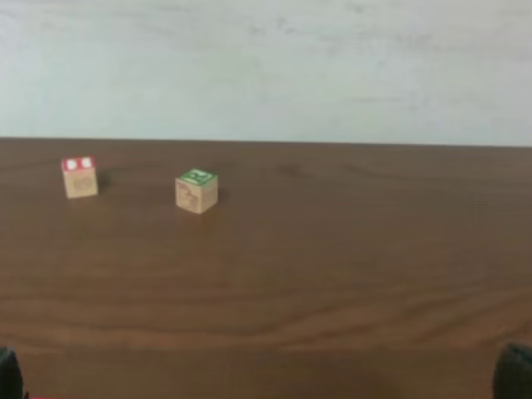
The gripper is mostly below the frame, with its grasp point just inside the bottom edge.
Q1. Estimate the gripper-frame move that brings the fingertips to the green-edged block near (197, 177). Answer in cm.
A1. Left by 5.3cm / down by 9.8cm / forward by 36.4cm

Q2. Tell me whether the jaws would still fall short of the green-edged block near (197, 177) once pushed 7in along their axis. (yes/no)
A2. Yes

